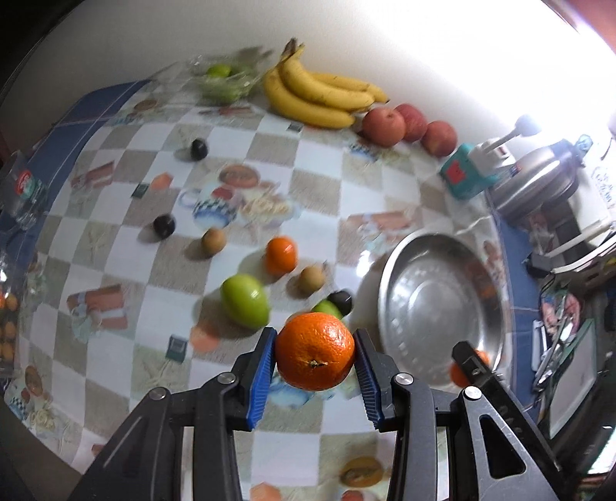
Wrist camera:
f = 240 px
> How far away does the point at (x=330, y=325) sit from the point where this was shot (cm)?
That's 10.6 centimeters.
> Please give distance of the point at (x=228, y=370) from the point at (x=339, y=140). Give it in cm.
It's about 35.4 centimeters.
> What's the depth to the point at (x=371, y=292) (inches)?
Depth: 10.4 inches.
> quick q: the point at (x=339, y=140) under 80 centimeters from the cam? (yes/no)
yes
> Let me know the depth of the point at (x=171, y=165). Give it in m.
It's roughly 0.253 meters from the lens.
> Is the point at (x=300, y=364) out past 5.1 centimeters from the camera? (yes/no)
yes
